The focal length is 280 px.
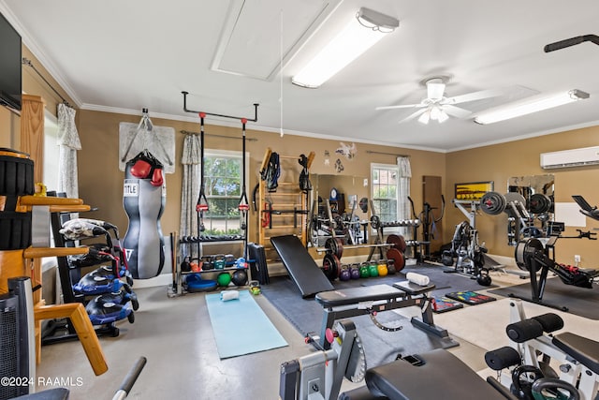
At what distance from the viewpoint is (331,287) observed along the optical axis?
426 centimetres

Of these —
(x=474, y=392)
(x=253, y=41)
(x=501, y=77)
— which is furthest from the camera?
(x=501, y=77)

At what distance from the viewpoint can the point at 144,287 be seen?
448cm

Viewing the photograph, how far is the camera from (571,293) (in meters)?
4.23

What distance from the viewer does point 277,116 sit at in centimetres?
484

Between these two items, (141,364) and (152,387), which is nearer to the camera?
(141,364)

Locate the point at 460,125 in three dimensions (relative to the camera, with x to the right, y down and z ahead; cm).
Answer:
(307, -142, 525)

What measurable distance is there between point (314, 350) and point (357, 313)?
0.56 m

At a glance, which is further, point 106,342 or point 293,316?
point 293,316

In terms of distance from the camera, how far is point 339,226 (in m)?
5.98

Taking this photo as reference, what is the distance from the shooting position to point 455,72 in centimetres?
310

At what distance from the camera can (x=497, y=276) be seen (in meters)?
5.39

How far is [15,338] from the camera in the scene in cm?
102

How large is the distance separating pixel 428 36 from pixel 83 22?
9.67 ft

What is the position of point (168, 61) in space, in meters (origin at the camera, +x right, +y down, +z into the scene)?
(-1.39, -1.48, 2.94)

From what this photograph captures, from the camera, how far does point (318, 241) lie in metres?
5.75

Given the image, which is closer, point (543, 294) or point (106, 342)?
point (106, 342)

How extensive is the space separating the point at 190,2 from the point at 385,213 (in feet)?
19.6

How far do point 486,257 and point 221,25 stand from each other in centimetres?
671

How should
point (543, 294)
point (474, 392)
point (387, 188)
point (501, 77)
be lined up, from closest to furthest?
point (474, 392) < point (501, 77) < point (543, 294) < point (387, 188)

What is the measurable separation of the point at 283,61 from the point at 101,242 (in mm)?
3935

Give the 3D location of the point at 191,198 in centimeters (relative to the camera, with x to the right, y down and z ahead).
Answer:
(-187, -3, 479)

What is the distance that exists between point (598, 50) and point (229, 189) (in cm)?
511
